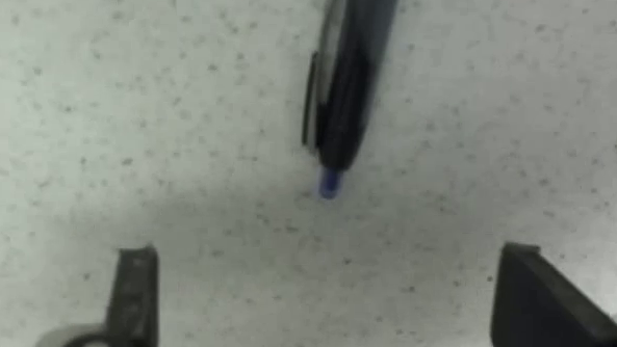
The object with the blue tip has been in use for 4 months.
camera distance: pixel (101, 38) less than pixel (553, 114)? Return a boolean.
True
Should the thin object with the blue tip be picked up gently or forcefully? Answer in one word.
Gently
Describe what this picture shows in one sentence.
A black pen with a blue tip lies on a pale speckled surface, with two dark gripper fingers at the bottom of the view.
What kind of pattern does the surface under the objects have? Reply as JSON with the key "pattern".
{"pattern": "speckled"}
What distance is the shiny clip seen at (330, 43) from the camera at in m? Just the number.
0.175
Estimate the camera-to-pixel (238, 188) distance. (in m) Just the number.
0.196
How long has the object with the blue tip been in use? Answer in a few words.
4 months
